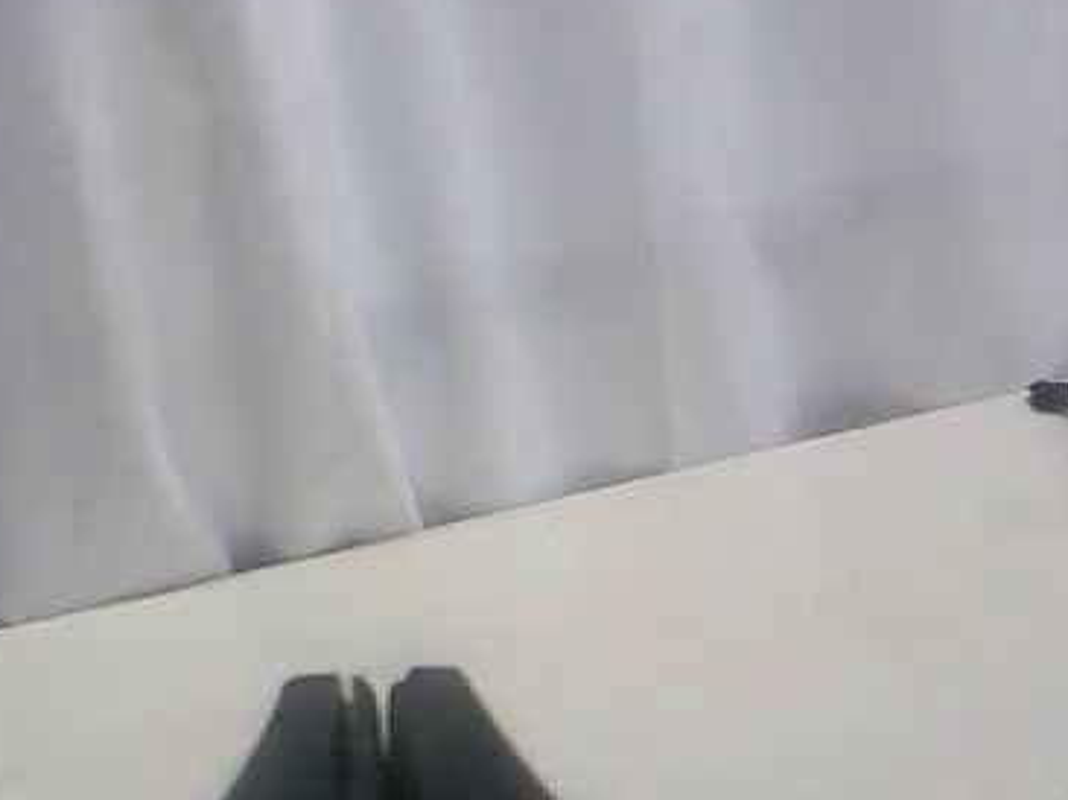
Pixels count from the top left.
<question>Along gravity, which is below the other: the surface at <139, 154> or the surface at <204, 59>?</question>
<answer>surface at <139, 154></answer>
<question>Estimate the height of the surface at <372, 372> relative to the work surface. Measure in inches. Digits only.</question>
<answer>3.5</answer>
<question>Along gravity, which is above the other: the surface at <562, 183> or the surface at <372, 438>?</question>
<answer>surface at <562, 183></answer>
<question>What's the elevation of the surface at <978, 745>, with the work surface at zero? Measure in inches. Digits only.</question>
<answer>0.0</answer>
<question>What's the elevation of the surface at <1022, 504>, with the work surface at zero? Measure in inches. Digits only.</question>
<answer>0.0</answer>
